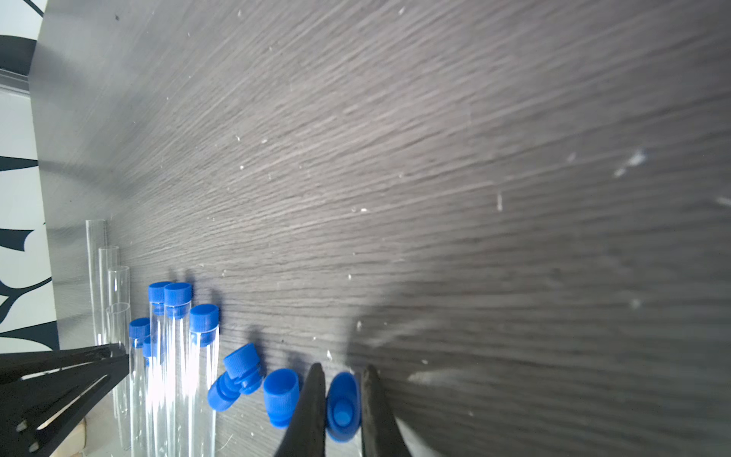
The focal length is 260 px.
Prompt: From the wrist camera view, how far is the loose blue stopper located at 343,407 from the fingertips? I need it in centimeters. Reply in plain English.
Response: The distance separating the loose blue stopper located at 343,407 from the fingertips is 1.6 centimeters.

